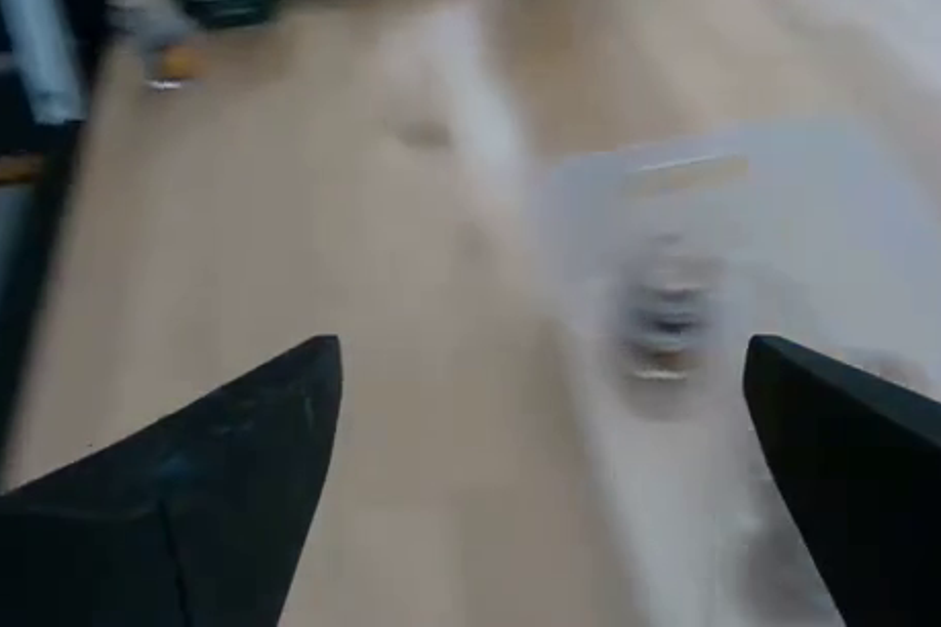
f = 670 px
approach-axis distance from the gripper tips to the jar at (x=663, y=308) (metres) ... 0.157
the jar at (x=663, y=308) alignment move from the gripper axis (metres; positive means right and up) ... (0.063, -0.061)
